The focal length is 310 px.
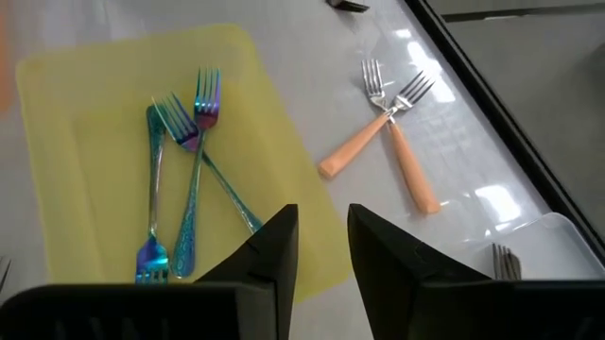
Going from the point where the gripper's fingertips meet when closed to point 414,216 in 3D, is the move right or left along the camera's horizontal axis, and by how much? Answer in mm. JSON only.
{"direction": "right", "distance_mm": 106}

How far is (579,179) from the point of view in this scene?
1545 millimetres

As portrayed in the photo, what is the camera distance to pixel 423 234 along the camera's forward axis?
0.310 meters

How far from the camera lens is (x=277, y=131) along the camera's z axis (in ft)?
1.074

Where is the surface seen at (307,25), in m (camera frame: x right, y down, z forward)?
(0.008, -0.194, 0.411)

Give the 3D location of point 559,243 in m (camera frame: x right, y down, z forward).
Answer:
(0.286, 0.082, 0.337)

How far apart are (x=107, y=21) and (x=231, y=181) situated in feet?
0.804

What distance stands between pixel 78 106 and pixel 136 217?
0.126m

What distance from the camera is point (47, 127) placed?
9.96 inches

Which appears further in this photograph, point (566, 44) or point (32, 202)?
point (566, 44)

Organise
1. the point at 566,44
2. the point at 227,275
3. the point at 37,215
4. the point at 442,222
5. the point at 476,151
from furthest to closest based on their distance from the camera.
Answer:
the point at 566,44
the point at 476,151
the point at 442,222
the point at 37,215
the point at 227,275

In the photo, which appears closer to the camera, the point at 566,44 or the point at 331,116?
the point at 331,116

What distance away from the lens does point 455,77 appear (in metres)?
0.423

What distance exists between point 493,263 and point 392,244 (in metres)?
0.302

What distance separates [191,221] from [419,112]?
29.2 cm

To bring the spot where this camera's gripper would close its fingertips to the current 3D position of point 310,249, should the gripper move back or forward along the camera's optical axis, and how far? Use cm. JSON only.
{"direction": "forward", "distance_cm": 17.0}

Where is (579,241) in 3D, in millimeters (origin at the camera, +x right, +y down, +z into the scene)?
(310, 80, 339)

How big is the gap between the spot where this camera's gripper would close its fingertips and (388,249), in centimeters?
3.6

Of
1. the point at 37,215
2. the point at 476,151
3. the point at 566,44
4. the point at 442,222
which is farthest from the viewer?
the point at 566,44

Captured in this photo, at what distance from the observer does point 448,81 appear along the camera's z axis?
418mm

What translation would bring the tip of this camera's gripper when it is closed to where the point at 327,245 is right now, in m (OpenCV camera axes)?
(0.013, 0.051, 0.176)

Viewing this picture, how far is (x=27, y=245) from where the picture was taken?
0.238 metres

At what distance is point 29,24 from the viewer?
325 millimetres

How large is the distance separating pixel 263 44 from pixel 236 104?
0.099 metres

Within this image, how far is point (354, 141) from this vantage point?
1.090ft

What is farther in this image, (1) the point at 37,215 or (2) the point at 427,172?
(2) the point at 427,172

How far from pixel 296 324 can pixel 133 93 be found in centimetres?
26.7
